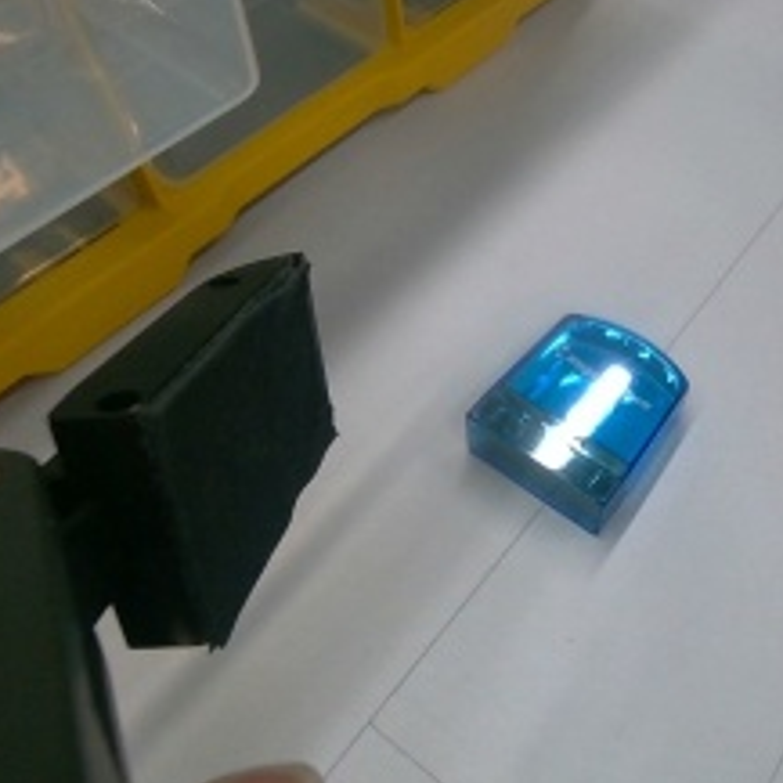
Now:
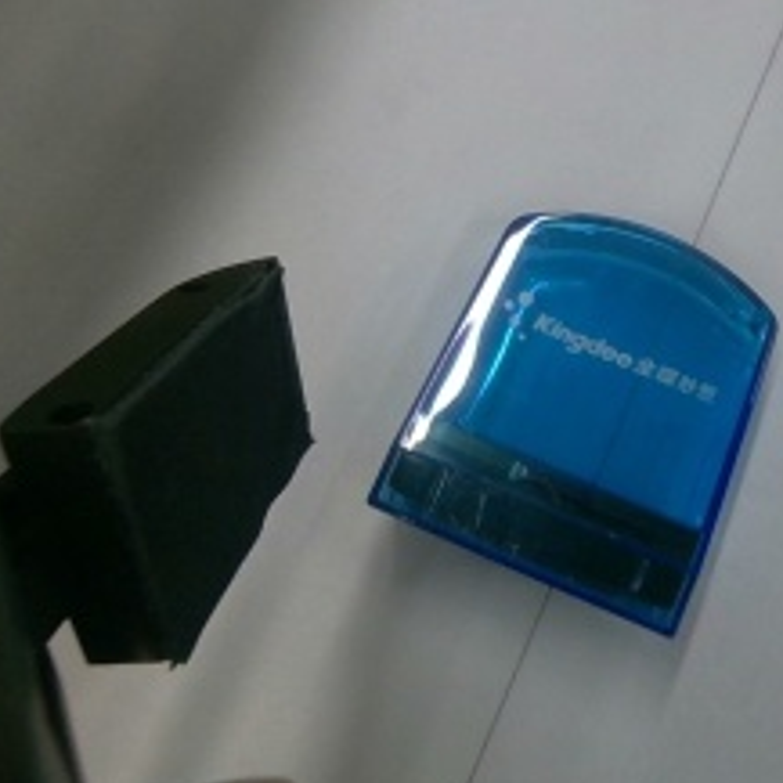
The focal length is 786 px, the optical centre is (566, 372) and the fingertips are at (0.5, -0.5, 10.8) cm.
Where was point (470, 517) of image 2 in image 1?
[513, 430]
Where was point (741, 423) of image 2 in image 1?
[660, 423]
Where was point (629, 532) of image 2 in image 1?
[594, 454]
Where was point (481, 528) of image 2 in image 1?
[517, 436]
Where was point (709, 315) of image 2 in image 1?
[654, 374]
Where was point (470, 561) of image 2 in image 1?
[500, 482]
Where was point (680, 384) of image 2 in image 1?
[633, 399]
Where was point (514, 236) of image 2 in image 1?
[563, 319]
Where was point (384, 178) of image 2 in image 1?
[495, 297]
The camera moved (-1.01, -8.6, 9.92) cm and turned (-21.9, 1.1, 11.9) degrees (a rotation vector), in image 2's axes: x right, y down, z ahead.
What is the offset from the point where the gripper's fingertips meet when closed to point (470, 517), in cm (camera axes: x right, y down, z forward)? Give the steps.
Same point in image 1: (513, 430)
Lens distortion: small
With the camera's turn undone = (513, 430) rotated by (21.9, -1.1, -11.9) degrees = (476, 136)
Shift in y = 136 - 517 = -381 px
Pixels from centre = 136 - 372 = -236 px
Depth = (focal length × move down - pixels from centre × move ahead) / shift = (786 × (-8.6) - (-236) × 9.92) / (-381) = (-6759.6 - (-2341.12)) / (-381) = -4418.48 / (-381) = 11.6 cm
Right of the camera = (x - centre x) × depth / focal length = (470 - 566) × 11.6 / 786 = -1.4 cm
Down from the camera = (y - centre y) × depth / focal length = (517 - 372) × 11.6 / 786 = 2.1 cm
From the fingertips = (right, down, depth) - fingertips = (-1.4, 2.1, 11.6) - (0.5, -0.5, 10.8) = (-1.9, 2.6, 0.8) cm
Would closing now pinch that exact spot? no
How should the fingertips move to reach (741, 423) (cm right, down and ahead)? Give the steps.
Same point in image 1: (660, 423)
Lens distortion: small
With the camera's turn undone = (660, 423) rotated by (21.9, -1.1, -11.9) degrees = (626, 96)
Shift in y = 96 - 423 = -327 px
Pixels from centre = 96 - 372 = -276 px
Depth = (focal length × move down - pixels from centre × move ahead) / shift = (786 × (-8.6) - (-276) × 9.92) / (-327) = (-6759.6 - (-2737.92)) / (-327) = -4021.68 / (-327) = 12.3 cm
Right of the camera = (x - centre x) × depth / focal length = (741 - 566) × 12.3 / 786 = 2.7 cm
Down from the camera = (y - centre y) × depth / focal length = (423 - 372) × 12.3 / 786 = 0.8 cm
From the fingertips = (right, down, depth) - fingertips = (2.7, 0.8, 12.3) - (0.5, -0.5, 10.8) = (2.2, 1.3, 1.5) cm
Would closing now pinch that exact spot? maybe
